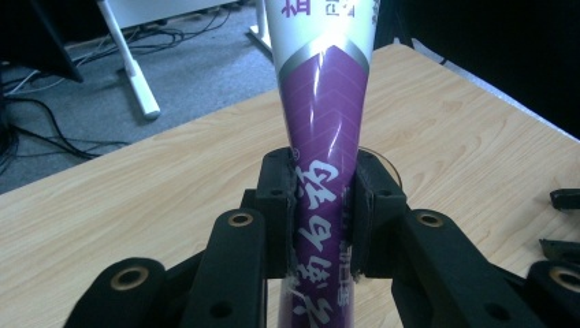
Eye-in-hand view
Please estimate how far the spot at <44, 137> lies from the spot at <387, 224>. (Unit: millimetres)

1621 mm

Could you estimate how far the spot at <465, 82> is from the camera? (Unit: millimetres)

490 mm

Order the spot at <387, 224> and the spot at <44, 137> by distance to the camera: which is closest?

the spot at <387, 224>

